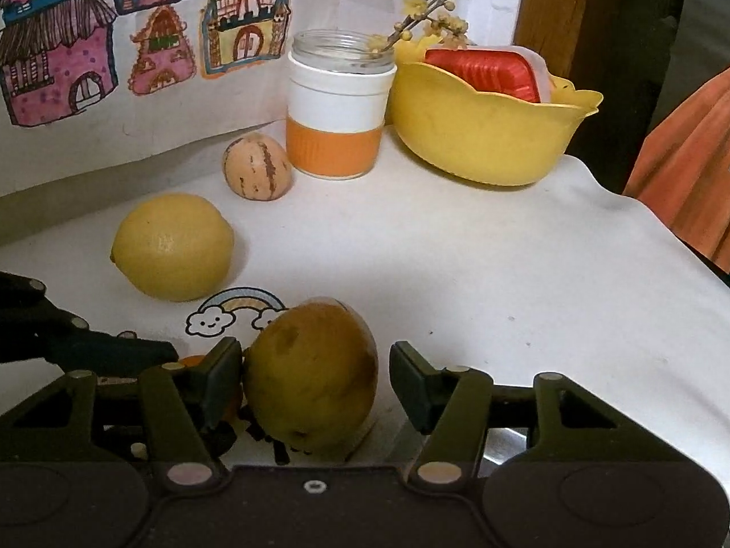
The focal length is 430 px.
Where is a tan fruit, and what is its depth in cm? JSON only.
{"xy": [172, 247], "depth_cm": 19.2}
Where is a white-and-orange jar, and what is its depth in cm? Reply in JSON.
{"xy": [340, 80], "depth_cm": 28.1}
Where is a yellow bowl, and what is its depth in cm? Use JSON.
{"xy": [480, 137], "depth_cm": 30.2}
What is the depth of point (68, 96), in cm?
21.5
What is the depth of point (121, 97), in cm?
23.7
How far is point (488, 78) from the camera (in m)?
0.300
